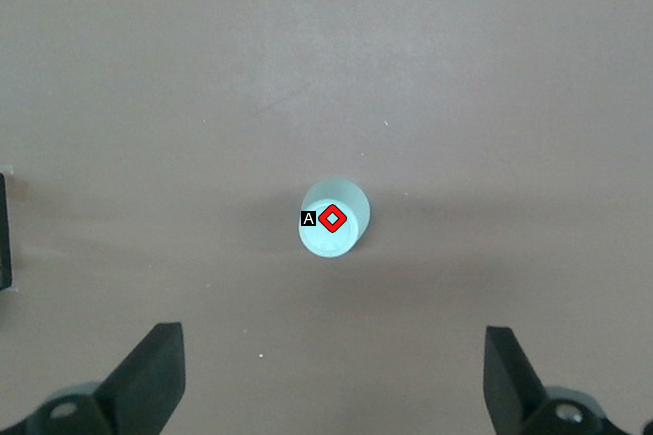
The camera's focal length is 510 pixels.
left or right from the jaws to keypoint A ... Left
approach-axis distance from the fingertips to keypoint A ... 0.313 m
